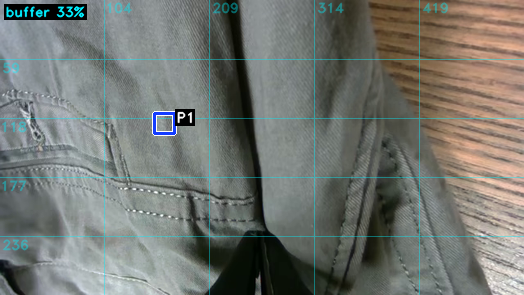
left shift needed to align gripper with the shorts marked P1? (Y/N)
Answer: Y
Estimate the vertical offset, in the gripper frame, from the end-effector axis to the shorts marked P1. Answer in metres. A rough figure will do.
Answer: up 0.04 m
